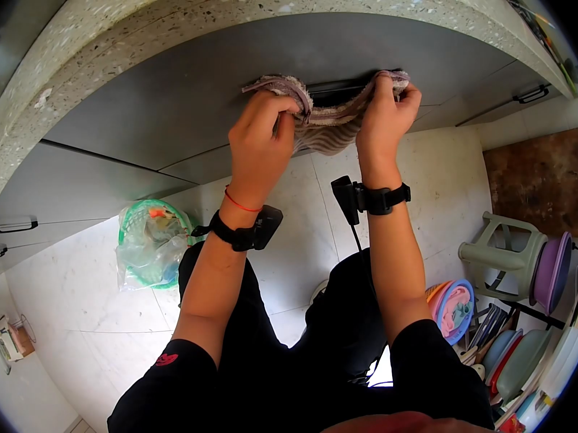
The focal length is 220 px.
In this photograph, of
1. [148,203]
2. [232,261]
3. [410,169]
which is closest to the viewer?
[232,261]

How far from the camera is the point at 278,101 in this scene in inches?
7.67

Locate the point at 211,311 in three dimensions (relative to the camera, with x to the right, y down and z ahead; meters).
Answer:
(-0.114, 0.143, 0.295)

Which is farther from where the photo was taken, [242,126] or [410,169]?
[410,169]

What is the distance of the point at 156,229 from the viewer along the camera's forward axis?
24.44 inches

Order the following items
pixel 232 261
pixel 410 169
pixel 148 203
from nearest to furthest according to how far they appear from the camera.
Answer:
1. pixel 232 261
2. pixel 148 203
3. pixel 410 169

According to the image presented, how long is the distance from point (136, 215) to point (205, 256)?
0.46 metres

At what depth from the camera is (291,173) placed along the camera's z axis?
81.9 centimetres

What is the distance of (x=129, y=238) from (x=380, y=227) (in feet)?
2.24

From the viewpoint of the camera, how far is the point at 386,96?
22.0 cm

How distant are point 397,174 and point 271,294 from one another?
70.0cm

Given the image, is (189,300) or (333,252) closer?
(189,300)

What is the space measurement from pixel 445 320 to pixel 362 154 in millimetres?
886

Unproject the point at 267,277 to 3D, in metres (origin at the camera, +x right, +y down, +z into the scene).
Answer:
(-0.080, 0.233, 0.823)

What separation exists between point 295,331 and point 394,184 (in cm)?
77.6

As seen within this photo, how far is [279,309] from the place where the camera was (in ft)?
2.72

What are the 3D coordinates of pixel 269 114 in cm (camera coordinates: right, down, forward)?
(-1.8, -9.9, 19.7)

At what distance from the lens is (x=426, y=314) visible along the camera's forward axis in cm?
26.1

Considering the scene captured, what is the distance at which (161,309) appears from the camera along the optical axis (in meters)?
0.80

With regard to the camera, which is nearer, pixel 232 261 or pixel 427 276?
pixel 232 261

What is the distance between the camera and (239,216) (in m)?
0.28

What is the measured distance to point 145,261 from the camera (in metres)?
0.49

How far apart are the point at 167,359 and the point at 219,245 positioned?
0.581ft
